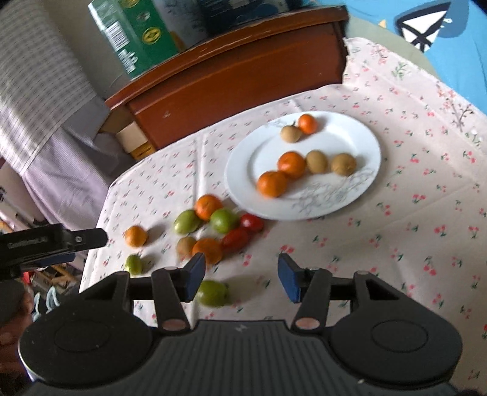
If the orange near 291,164 and the green fruit near 212,293 are sorted by x with reverse=True, which ends up last, the orange near 291,164 or the green fruit near 212,293?
(A) the orange (B) the green fruit

B

Turning the camera which way, right or left, would fail to move the green carton near 137,35 toward the centre of the frame?
(A) left (B) right

B

Pushing the orange near 291,164 away from the green fruit near 212,293: right or left, camera view?
(A) left (B) right

B

Picture a shutter sliding down over the image from the top. Which gets covered first: the orange near 291,164 or the green fruit near 212,293?
(A) the green fruit (B) the orange

B

